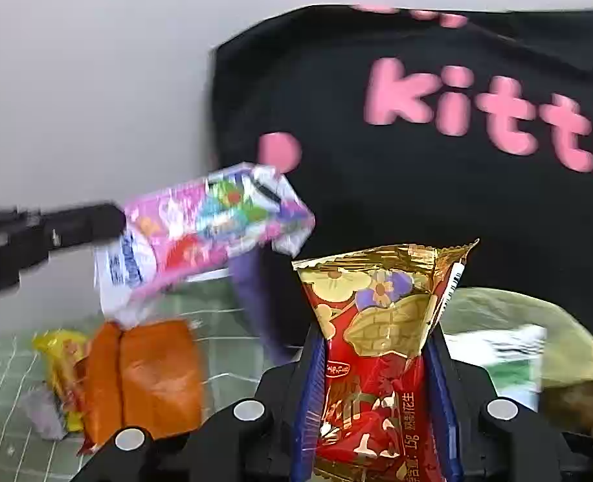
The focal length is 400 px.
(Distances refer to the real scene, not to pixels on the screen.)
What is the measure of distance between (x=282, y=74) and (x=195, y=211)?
197 mm

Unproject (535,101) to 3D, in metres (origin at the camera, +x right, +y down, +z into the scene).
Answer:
(0.207, -0.127, 0.295)

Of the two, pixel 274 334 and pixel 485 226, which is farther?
pixel 274 334

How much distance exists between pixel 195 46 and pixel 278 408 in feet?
1.22

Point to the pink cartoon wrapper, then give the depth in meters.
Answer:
[208, 234], 0.194 meters

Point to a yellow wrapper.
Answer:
(59, 363)

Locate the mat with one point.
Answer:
[4, 454]

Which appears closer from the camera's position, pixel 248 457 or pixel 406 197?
pixel 248 457

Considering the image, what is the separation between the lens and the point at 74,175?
1.357ft

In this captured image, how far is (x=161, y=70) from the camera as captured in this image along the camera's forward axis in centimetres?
37.0

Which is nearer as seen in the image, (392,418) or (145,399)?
(392,418)

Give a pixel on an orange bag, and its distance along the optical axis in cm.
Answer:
[147,382], 33.3 cm

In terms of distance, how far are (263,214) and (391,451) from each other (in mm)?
134

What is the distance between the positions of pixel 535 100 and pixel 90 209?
349 millimetres

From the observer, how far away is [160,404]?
330mm

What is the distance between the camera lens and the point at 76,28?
334 millimetres

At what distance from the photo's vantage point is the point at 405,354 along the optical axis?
10.2 cm

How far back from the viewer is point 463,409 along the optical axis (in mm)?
76

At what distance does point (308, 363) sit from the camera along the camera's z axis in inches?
3.96

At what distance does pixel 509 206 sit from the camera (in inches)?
11.94

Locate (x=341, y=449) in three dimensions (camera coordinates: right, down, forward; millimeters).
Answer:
(10, 57, 98)
